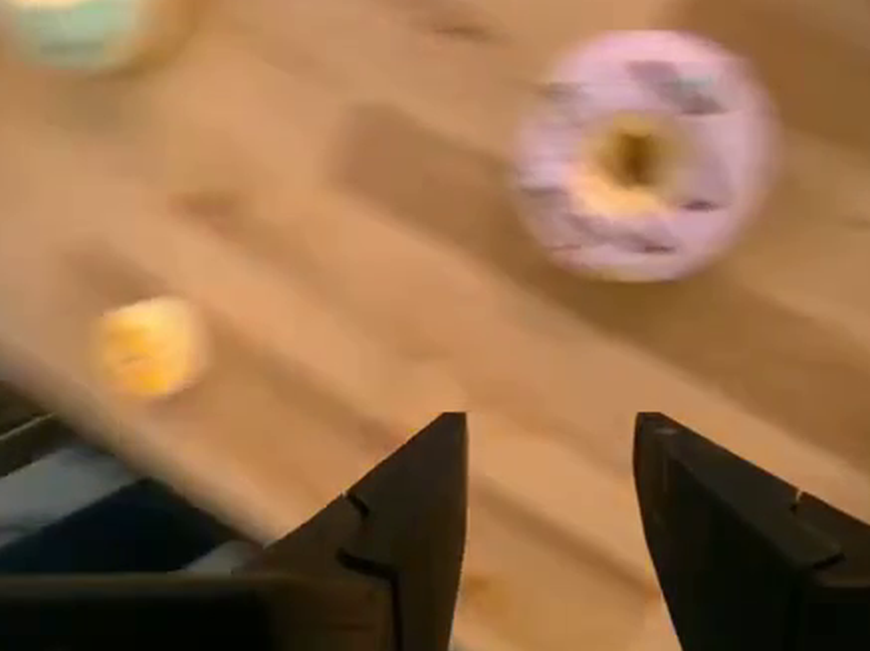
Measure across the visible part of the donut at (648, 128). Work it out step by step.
Real size ~ 8.1 cm
Edge pixels: (646, 32), (646, 279)
Apparent size = 279 - 32 = 247 px
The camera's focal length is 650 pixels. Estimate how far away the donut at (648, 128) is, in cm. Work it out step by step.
Depth = focal length * real size / apparent size = 650 * 8.1 / 247 = 21.3 cm
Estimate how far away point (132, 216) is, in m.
0.30
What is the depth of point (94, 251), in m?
0.31
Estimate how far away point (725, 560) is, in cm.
7.2
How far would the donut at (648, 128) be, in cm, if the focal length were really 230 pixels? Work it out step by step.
Depth = focal length * real size / apparent size = 230 * 8.1 / 247 = 7.5 cm
